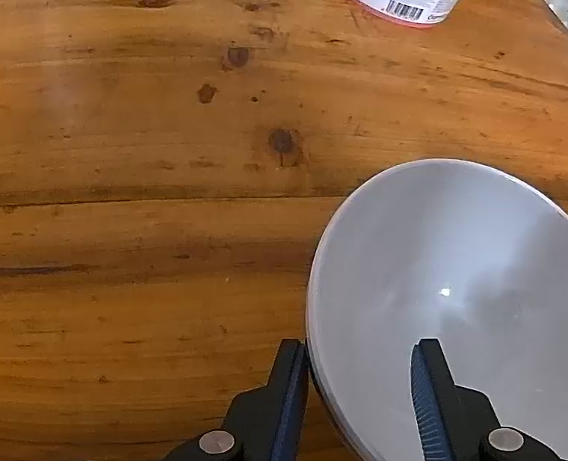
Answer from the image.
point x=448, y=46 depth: 11.6 inches
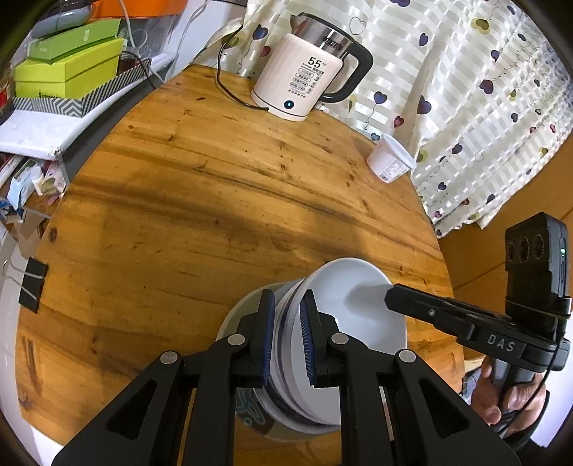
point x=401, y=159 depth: 16.8 inches
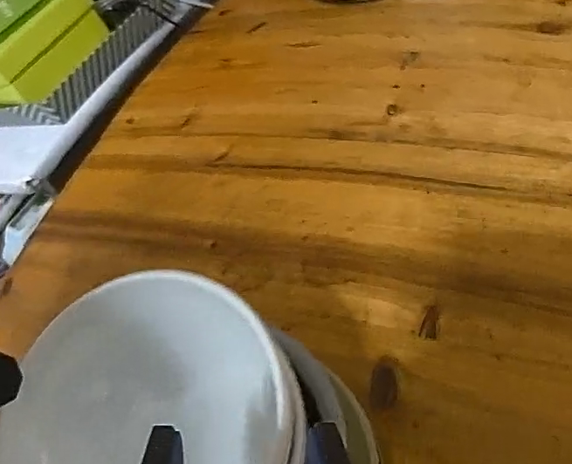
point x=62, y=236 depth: 16.1 inches
